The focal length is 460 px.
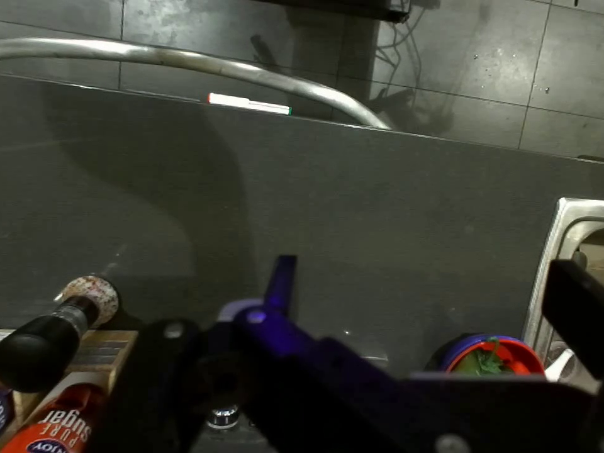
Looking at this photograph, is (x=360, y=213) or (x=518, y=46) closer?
(x=360, y=213)

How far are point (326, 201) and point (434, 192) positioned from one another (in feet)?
0.438

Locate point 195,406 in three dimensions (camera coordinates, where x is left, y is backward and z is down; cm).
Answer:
(2.5, -11.2, 4.3)

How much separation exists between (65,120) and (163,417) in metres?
0.520

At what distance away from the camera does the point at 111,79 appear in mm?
1333

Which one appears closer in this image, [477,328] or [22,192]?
[22,192]

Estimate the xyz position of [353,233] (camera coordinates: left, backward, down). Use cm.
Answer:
(-6.4, -56.4, 0.8)

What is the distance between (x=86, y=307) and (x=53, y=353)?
94mm

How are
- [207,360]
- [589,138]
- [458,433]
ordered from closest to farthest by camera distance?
[458,433] → [207,360] → [589,138]

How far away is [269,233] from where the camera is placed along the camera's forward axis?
0.561 metres

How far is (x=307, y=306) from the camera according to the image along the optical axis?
582 mm

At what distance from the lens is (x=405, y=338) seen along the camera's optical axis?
1.953 ft

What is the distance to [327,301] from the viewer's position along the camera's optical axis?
22.86 inches

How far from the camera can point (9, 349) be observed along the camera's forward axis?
0.420 metres

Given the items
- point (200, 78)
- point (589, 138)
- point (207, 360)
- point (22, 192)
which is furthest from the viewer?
point (589, 138)

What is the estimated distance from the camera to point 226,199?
550mm

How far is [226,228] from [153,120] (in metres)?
0.144

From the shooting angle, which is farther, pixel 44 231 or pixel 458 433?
pixel 44 231

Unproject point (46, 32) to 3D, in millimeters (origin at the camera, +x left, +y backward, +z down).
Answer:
(686, -1313, -525)

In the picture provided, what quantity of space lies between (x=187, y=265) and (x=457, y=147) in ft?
1.163

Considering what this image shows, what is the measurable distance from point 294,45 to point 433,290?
3.213ft

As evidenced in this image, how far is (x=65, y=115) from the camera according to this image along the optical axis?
0.524 meters

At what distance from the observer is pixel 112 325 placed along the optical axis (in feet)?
1.896
